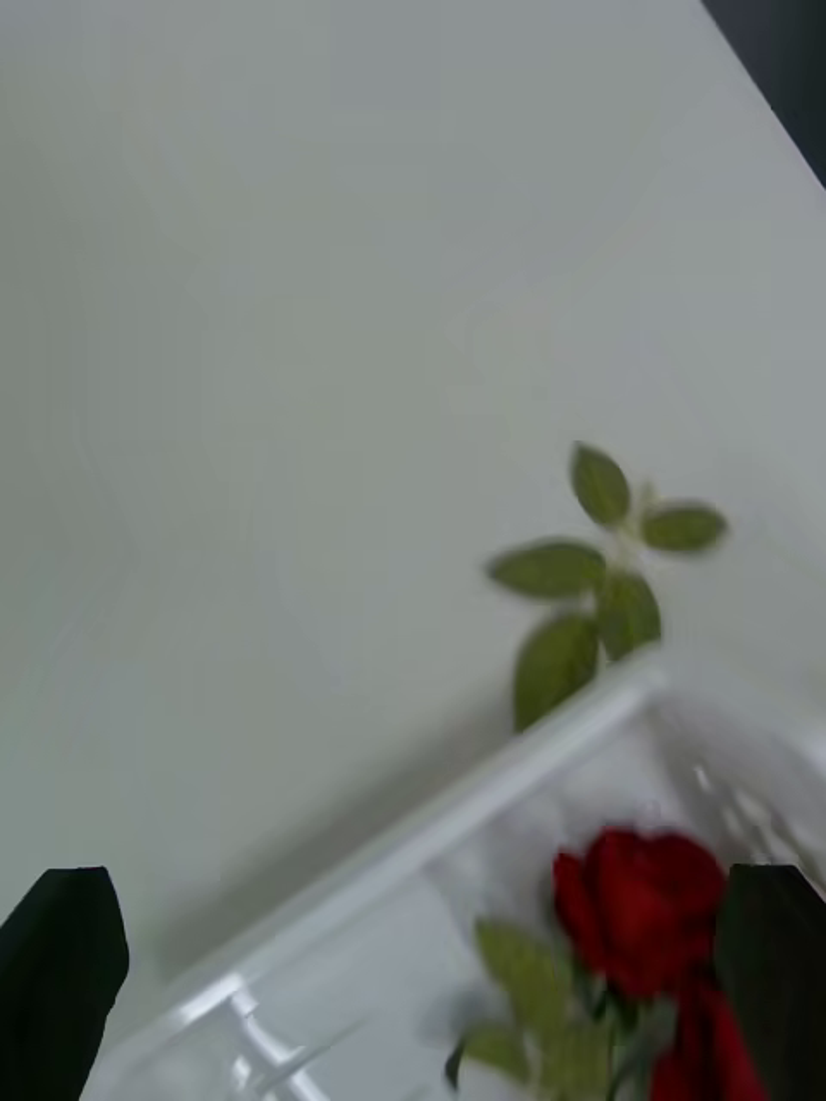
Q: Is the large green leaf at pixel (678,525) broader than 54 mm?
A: no
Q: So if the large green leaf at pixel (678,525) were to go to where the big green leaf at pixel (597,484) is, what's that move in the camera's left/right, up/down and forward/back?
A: left 43 mm, then up 22 mm, then back 0 mm
